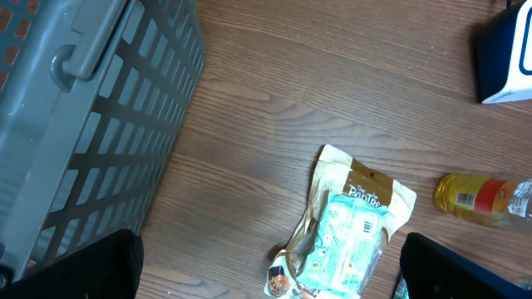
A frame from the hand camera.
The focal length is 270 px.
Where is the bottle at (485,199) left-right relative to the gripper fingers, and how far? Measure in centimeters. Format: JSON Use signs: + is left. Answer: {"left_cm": -25.7}
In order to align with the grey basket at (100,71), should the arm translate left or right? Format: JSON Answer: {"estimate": "left"}
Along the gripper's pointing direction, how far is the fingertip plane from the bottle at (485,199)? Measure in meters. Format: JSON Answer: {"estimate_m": 0.187}
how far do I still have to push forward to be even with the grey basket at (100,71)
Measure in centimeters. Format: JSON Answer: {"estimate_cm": 7.2}
